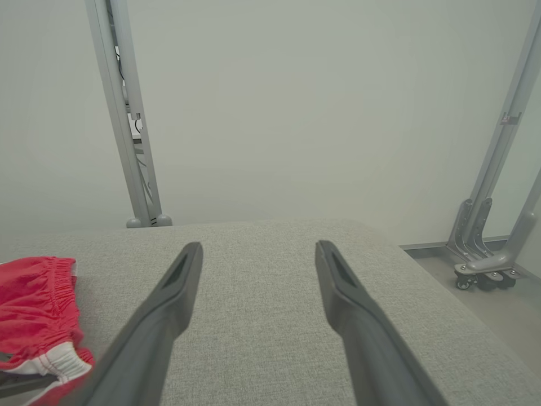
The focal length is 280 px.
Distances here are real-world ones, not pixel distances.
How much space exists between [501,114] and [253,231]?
822 mm

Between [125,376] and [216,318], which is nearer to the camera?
[125,376]

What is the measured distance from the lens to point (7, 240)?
0.388 m

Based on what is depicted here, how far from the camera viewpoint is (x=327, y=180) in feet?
2.579

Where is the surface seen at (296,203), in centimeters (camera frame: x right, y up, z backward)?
(7.2, -0.3, -79.4)

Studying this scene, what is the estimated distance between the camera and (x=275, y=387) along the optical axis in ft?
0.626

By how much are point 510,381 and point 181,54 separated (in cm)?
72.8

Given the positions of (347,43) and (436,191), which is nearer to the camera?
(347,43)

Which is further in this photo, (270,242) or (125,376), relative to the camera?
(270,242)

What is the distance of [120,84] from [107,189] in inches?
9.68

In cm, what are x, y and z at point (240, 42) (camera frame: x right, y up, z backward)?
(-6.6, 35.3, -63.6)

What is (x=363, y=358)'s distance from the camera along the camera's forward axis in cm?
6.5

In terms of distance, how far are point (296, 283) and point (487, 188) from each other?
843mm

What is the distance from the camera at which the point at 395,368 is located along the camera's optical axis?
0.195 feet

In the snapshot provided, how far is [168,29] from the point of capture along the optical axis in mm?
603

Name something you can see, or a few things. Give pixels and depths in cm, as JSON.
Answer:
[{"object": "grey metal post", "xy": [120, 113], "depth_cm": 63.3}, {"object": "pale wall", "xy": [289, 113], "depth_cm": 70.7}]

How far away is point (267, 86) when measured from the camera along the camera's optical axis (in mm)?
676

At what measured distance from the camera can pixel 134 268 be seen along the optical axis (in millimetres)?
313
